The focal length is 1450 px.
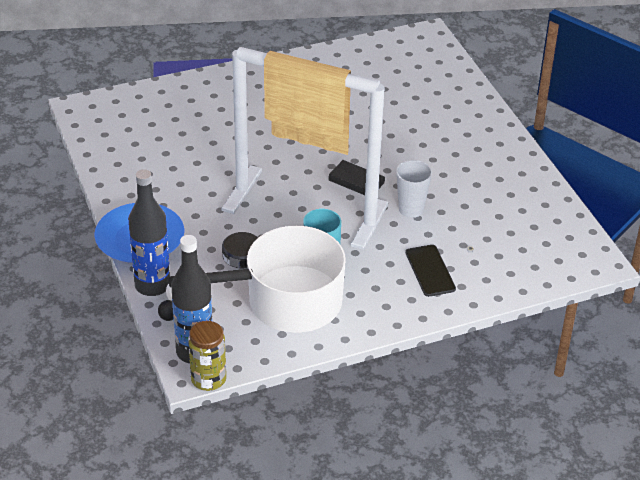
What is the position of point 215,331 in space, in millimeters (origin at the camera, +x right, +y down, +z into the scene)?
(-199, 175, 2759)

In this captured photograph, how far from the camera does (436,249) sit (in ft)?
10.25

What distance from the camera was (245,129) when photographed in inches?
123.31

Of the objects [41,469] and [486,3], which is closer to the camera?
[41,469]

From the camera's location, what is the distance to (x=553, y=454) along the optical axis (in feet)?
12.70

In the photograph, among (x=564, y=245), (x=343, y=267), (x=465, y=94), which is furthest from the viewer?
(x=465, y=94)

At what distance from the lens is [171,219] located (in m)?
3.17

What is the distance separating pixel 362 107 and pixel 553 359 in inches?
42.13

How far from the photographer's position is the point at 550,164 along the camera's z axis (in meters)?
3.35

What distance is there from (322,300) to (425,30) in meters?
1.10

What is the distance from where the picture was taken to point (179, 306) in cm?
277.7

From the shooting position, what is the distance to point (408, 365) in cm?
409.6

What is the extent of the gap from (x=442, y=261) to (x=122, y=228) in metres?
0.70

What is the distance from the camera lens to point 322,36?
5.27 m

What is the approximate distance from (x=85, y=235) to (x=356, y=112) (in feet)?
4.29

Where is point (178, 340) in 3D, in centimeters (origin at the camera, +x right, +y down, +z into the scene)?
(-27.9, 19.8, 285.0)

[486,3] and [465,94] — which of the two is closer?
[465,94]
